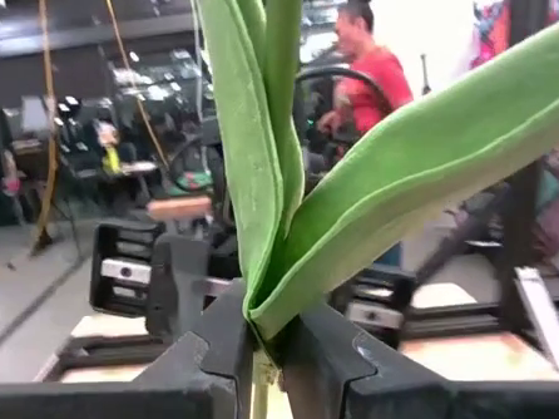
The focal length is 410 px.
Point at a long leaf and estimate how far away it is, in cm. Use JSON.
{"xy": [241, 99], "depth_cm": 8.8}
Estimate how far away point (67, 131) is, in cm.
448.4
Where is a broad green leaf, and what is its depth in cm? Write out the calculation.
Location: (450, 144)
Edge pixels: (402, 107), (461, 196)
Size in the image = √((461 − 402)² + (196 − 107)²) = 107 px
Physical size ≈ 2.2 cm
Distance from the camera = focal length × physical size / size in the image = 410 × 2.2 / 107 = 8.4 cm
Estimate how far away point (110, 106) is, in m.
4.738
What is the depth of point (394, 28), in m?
3.888
